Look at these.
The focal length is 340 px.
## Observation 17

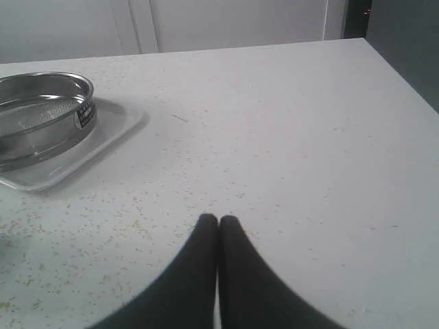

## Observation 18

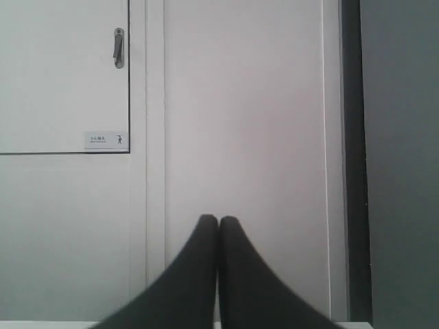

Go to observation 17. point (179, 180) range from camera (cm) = 38.7
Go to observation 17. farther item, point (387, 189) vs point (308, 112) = point (308, 112)
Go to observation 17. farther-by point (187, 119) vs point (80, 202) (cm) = 11.8
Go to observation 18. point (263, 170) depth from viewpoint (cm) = 116.1
